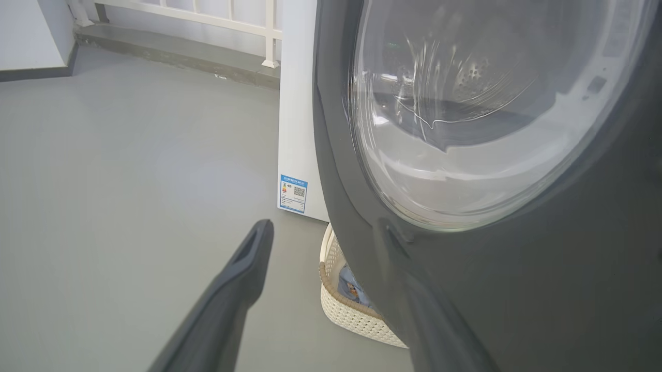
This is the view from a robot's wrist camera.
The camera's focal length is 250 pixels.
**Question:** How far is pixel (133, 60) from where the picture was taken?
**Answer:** That's 122.2 centimeters.

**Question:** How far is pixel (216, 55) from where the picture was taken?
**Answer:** That's 121.1 centimeters.

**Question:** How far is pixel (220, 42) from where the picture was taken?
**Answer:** That's 126.0 centimeters.

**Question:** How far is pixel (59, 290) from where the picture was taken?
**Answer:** That's 44.0 centimeters.

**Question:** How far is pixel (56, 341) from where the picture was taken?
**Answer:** That's 38.3 centimeters.

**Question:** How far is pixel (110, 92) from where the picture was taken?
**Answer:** That's 96.2 centimeters.

